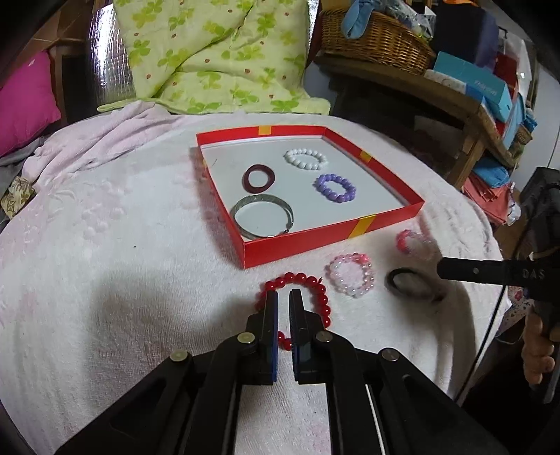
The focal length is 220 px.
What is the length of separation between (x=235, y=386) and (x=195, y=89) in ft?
2.740

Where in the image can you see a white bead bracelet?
[305, 158]

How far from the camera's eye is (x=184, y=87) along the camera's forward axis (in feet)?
1.889

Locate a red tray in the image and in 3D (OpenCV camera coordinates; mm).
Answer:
[298,250], at (16, 9, 192)

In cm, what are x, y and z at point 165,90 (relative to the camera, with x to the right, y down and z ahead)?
(-43.7, -57.3, 58.4)

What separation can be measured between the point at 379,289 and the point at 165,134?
1.712 ft

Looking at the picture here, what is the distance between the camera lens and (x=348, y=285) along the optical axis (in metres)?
0.175

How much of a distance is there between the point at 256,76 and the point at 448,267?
0.827 m

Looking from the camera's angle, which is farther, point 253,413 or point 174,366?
point 253,413

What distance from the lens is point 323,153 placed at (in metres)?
0.358

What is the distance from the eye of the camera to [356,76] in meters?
0.635

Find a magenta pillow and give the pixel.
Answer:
(24, 101)

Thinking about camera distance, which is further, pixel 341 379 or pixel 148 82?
pixel 148 82

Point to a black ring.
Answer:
[408, 283]

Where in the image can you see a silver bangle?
(263, 217)

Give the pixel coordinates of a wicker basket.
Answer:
[377, 41]

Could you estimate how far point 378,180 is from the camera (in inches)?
12.72

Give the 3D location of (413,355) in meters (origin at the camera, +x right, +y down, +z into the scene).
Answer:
(0.115, 0.099, 0.138)

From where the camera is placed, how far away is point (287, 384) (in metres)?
0.122

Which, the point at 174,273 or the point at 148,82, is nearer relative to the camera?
the point at 174,273

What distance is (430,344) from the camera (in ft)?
0.475

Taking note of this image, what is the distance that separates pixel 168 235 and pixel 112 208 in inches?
4.24

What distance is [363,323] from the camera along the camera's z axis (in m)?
0.157
